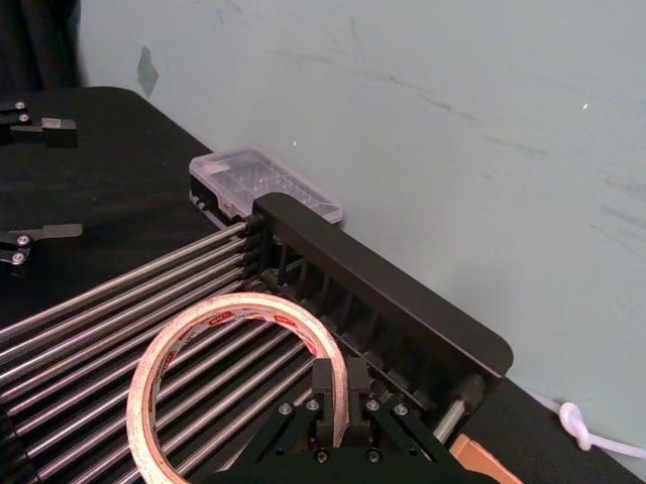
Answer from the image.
distance from the surface at (150,456) to the surface at (54,241) is roughly 12.9 centimetres
Between the surface at (405,31) and the surface at (54,241), the one more in the foreground is the surface at (54,241).
The distance from the camera to the surface at (150,456) is 15.6 centimetres.
The camera is separated from the surface at (245,362) by 28.5 centimetres.
The distance from the camera to the surface at (279,144) is 45.4 centimetres.
